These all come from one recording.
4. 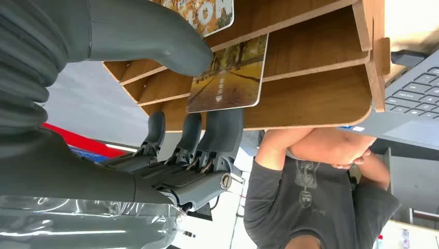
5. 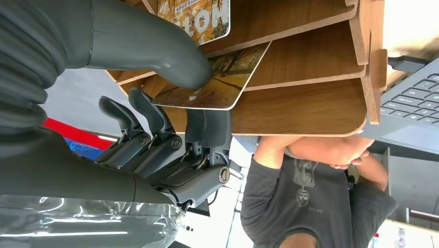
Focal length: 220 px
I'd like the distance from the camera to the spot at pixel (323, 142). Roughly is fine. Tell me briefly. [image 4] About 580 millimeters from the camera.
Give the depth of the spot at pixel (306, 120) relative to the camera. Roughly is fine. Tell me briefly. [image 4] About 157 millimeters from the camera.
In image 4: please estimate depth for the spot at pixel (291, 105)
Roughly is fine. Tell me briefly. Looks like 169 millimeters.
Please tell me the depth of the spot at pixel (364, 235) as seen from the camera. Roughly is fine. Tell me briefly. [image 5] Roughly 709 millimeters from the viewpoint.
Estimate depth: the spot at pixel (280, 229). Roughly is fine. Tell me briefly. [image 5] The spot at pixel (280, 229) sits about 708 millimeters away.
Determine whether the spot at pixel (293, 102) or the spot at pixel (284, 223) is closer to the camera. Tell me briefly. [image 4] That would be the spot at pixel (293, 102).
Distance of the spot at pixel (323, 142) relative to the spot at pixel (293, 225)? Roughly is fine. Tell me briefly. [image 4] Around 301 millimeters, point to point.
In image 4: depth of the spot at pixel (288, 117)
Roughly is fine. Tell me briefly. About 166 millimeters from the camera.
